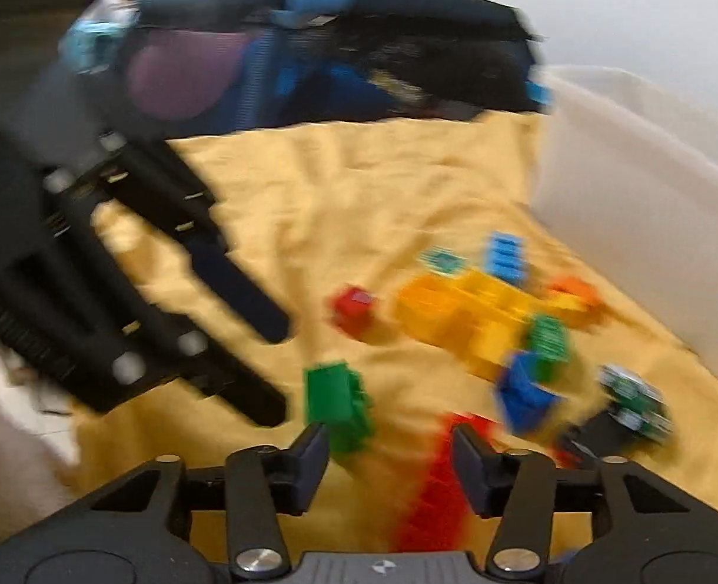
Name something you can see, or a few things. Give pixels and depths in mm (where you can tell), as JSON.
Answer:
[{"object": "white bin", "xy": [661, 228], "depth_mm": 247}, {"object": "long red brick", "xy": [438, 481]}, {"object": "green brick", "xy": [338, 405], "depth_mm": 167}]

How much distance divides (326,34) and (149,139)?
470 millimetres

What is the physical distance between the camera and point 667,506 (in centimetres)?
5.9

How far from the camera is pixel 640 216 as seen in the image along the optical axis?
0.851 ft

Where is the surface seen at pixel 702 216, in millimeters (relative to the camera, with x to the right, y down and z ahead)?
(216, -54, 215)

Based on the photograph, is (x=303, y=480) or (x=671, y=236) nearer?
(x=303, y=480)

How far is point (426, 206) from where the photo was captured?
1.133 ft

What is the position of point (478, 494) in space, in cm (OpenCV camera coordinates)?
(2.9, 4.9, 9.6)

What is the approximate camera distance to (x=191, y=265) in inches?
5.81

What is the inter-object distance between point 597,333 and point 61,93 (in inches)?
12.08

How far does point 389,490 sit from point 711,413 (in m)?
0.21

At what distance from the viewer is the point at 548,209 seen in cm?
33.0

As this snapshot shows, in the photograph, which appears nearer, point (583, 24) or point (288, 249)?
point (288, 249)

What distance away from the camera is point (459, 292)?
0.25m

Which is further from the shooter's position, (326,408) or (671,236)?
(671,236)

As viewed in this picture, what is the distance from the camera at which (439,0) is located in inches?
21.11

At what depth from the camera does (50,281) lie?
8.4 cm

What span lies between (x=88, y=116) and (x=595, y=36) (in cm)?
107.9
